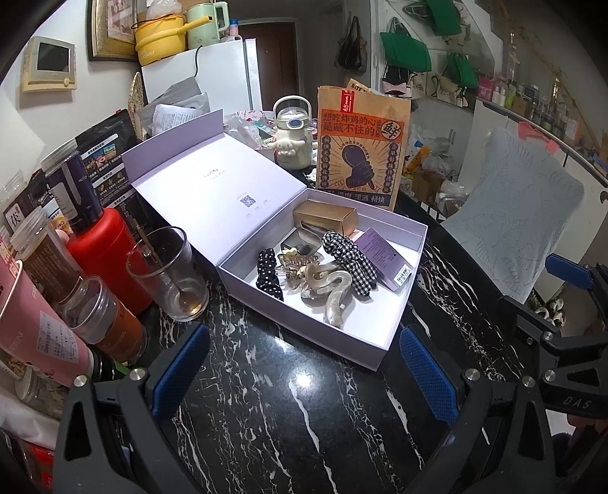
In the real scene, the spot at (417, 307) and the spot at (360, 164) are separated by 250 millimetres, point to point.
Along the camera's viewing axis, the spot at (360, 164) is 370 millimetres out.
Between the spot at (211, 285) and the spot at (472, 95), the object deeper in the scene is the spot at (472, 95).
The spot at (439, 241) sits 380 millimetres from the camera.
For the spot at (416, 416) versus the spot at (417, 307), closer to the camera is the spot at (416, 416).
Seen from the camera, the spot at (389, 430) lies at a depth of 184 millimetres.
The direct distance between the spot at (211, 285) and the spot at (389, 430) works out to 307 millimetres.
